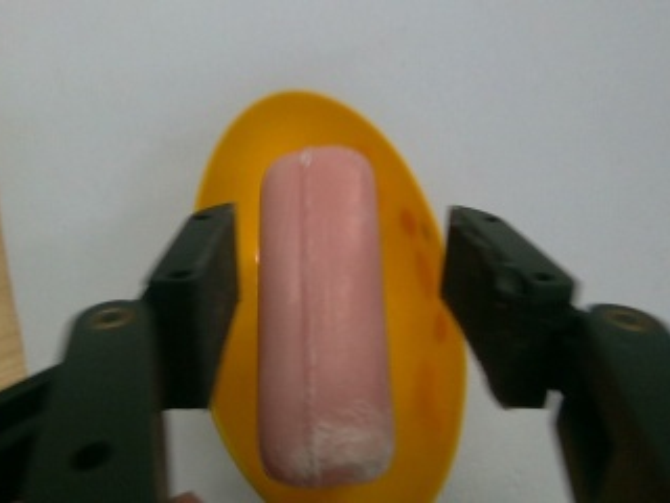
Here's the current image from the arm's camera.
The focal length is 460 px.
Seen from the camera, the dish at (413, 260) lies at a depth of 14.5 centimetres.
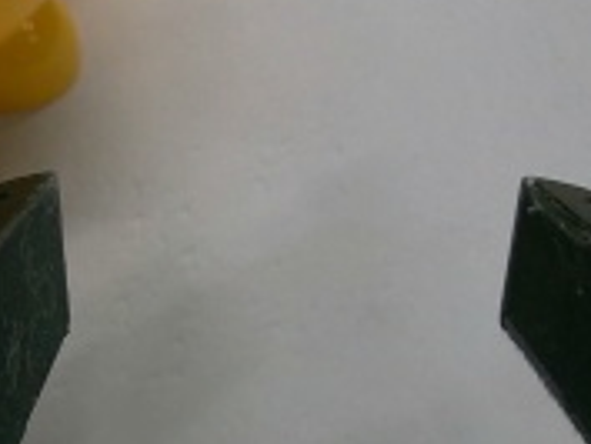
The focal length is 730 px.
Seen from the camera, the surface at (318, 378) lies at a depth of 13.9 centimetres.
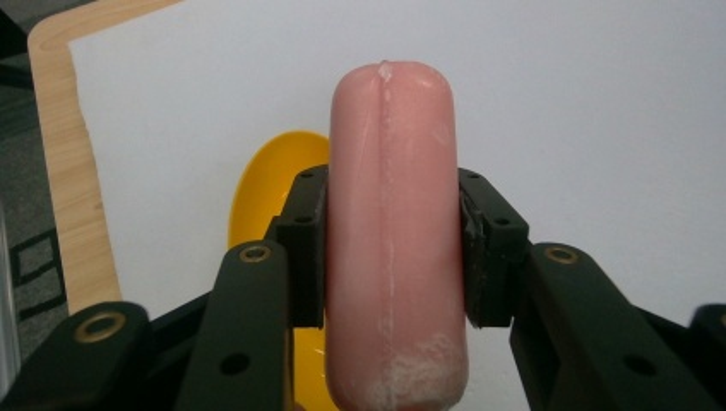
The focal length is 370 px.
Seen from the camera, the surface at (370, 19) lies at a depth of 27.6 centimetres.
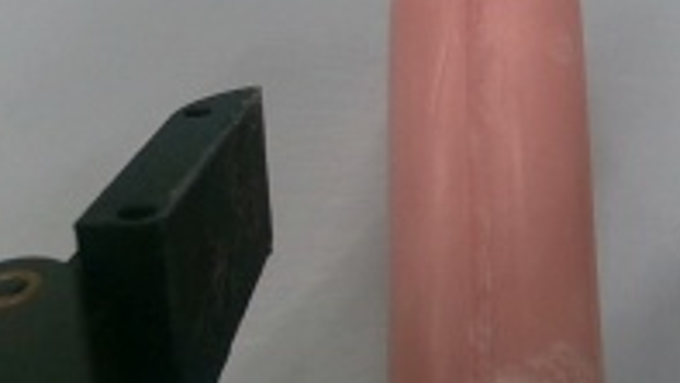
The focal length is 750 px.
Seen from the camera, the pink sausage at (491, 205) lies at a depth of 10.1 centimetres.
